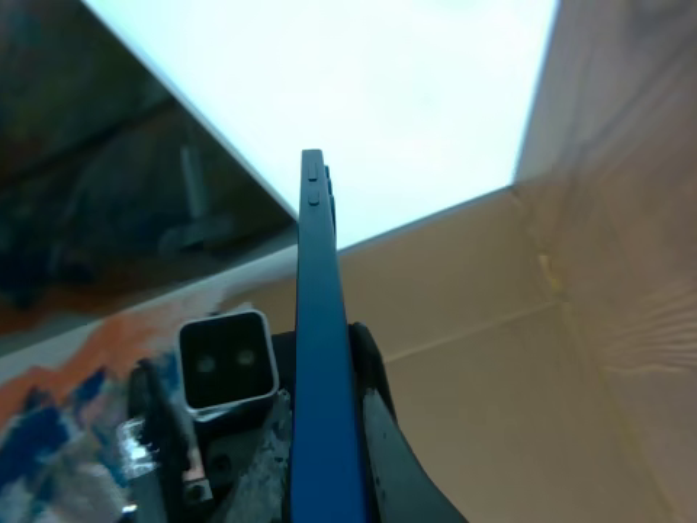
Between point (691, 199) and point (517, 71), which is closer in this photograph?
point (691, 199)

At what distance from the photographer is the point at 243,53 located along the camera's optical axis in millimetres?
401

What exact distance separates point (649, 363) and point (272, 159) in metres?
0.506

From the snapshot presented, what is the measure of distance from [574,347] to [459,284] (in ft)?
0.683

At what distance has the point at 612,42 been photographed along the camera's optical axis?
15.78 inches

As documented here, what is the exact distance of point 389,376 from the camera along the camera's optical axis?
2.753ft

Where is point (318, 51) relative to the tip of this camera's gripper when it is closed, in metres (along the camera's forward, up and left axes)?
(0.329, 0.225, 0.020)

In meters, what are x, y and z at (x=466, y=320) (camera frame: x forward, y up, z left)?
(0.841, -0.103, -0.205)

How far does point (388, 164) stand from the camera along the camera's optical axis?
0.665 meters

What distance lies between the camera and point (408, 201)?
812mm

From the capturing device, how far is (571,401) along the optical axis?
76.9 cm

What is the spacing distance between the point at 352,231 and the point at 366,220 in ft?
0.145

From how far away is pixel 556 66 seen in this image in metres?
0.512

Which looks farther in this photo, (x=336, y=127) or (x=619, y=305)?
(x=619, y=305)

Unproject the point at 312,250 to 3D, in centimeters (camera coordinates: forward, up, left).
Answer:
(12.6, 0.3, 1.0)

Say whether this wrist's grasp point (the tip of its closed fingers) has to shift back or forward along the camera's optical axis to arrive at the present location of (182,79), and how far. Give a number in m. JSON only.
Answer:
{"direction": "forward", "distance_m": 0.313}

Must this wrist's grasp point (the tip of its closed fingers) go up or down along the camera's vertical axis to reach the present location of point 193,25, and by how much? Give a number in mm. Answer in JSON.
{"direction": "up", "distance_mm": 220}

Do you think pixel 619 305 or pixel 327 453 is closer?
pixel 327 453

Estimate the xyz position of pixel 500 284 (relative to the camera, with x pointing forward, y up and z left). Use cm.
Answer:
(84.7, -3.9, -26.5)

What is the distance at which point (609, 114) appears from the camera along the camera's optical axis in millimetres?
448

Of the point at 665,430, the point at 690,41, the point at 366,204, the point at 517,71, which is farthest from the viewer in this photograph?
the point at 366,204

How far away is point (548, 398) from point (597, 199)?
14.75 inches

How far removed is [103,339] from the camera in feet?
2.646

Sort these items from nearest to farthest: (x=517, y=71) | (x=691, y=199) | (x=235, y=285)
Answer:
1. (x=691, y=199)
2. (x=517, y=71)
3. (x=235, y=285)

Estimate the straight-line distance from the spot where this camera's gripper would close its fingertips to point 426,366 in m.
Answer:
0.766

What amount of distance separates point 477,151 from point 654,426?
0.432 metres

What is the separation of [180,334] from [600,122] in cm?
44.4
